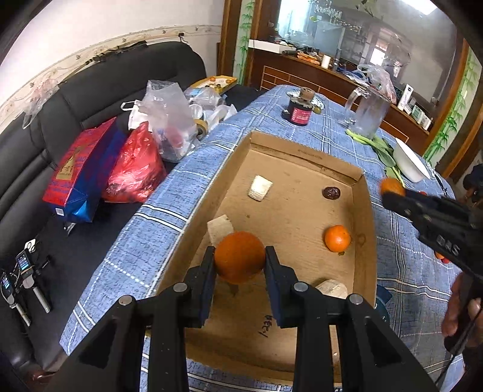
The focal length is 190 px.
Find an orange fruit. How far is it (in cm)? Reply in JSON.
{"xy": [240, 252], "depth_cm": 9.8}
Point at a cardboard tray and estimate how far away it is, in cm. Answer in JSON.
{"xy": [234, 342], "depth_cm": 13.8}
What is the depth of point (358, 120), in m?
0.39
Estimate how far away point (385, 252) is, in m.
0.21
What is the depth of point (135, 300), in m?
0.07
